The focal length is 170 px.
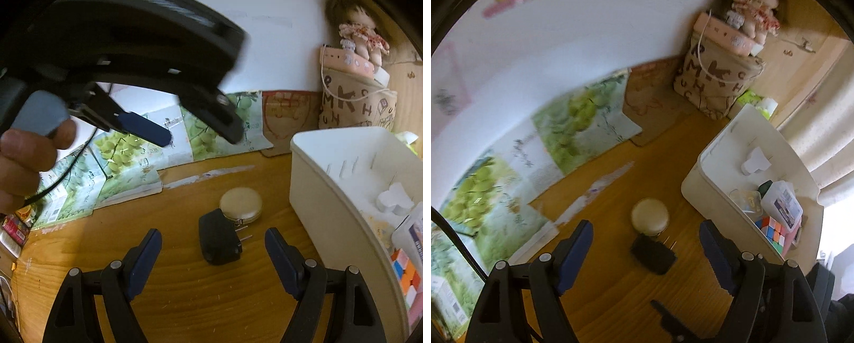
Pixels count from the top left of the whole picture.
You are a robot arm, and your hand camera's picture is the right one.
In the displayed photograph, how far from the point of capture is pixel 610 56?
0.18 metres

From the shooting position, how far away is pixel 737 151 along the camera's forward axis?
32.8 centimetres

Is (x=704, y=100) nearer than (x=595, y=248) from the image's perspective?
No

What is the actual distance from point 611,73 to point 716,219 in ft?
0.84

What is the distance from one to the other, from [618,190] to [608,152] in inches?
2.60

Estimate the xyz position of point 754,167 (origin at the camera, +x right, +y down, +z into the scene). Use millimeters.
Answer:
(229, -10, 295)

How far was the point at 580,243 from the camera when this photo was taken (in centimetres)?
8.9

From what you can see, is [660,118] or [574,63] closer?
[574,63]

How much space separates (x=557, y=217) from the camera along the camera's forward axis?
0.691 ft

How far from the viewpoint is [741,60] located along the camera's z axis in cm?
21.4

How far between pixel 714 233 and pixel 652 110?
0.29 metres

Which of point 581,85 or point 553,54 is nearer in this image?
point 553,54

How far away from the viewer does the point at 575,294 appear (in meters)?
0.17

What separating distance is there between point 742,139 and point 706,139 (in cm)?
10.5

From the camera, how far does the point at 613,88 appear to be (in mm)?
236

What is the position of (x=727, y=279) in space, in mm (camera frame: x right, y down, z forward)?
(41, 51, 61)

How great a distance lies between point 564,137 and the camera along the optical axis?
23.5cm

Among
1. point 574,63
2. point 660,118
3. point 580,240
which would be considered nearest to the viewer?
point 580,240

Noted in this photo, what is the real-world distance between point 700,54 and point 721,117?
151mm

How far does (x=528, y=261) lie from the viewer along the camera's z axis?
0.565ft

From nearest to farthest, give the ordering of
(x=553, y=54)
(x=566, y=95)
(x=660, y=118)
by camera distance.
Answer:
1. (x=553, y=54)
2. (x=566, y=95)
3. (x=660, y=118)

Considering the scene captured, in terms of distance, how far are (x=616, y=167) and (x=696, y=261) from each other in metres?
0.19

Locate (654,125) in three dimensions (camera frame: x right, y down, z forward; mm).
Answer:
(22, -85, 309)
